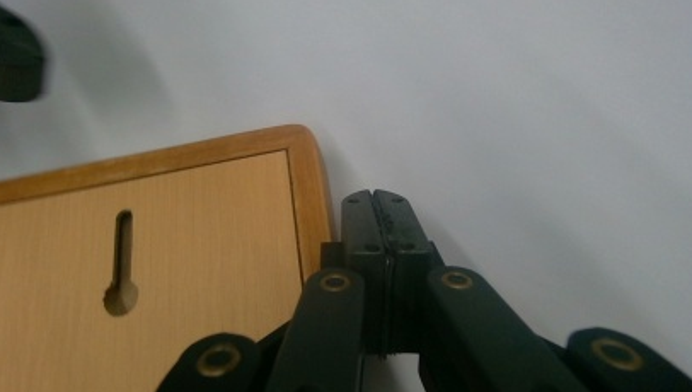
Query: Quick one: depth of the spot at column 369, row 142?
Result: 13.2 cm.
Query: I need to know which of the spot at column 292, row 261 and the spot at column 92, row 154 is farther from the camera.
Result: The spot at column 92, row 154.
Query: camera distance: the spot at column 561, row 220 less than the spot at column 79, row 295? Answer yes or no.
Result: No.
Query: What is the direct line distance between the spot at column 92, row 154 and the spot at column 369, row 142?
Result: 10.7 cm.
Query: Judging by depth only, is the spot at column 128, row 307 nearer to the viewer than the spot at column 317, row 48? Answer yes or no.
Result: Yes.
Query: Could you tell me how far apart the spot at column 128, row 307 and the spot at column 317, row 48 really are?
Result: 11.3 cm.
